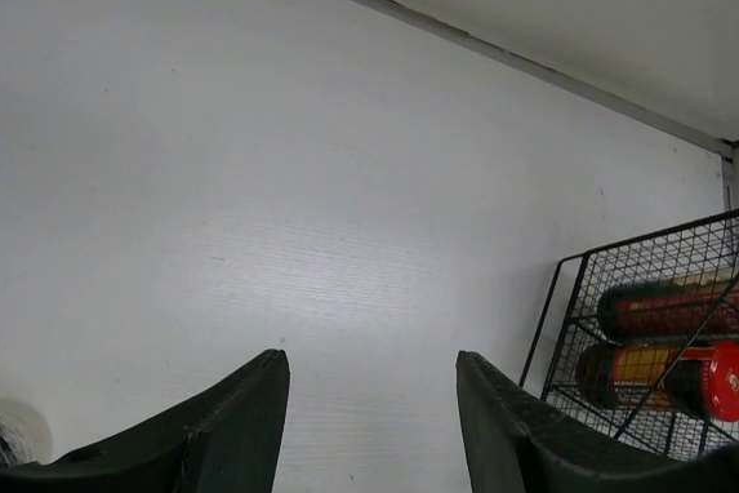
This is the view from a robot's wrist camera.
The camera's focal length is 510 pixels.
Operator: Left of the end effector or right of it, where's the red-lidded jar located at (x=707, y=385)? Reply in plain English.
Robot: Relative to the gripper, the red-lidded jar located at (x=707, y=385) is on the right.
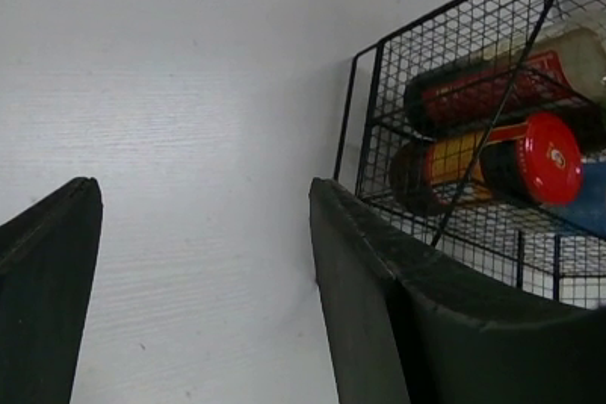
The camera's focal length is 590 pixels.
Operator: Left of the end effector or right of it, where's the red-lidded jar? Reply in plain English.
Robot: Relative to the gripper, the red-lidded jar is on the right.
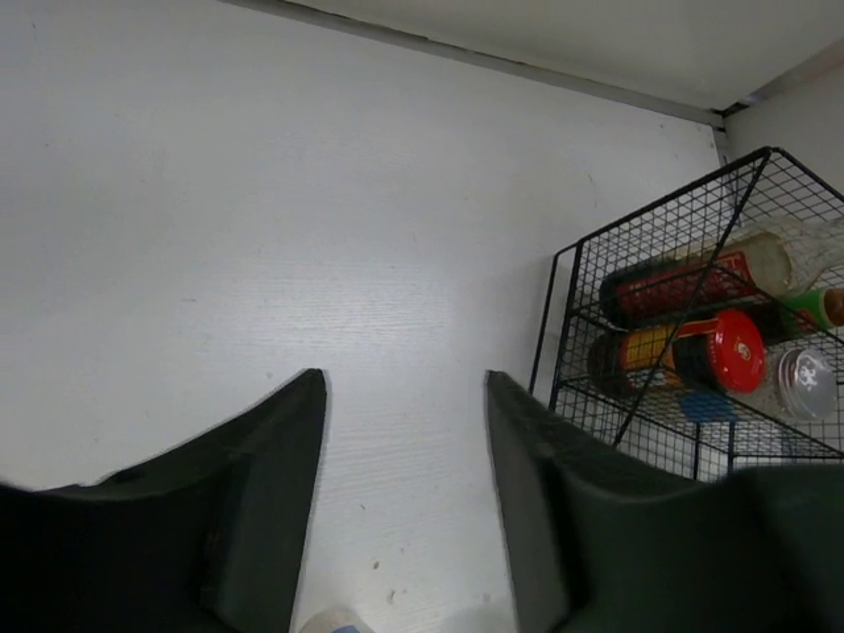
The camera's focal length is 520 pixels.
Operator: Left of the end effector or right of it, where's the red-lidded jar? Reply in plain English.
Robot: Relative to the gripper, the red-lidded jar is on the right.
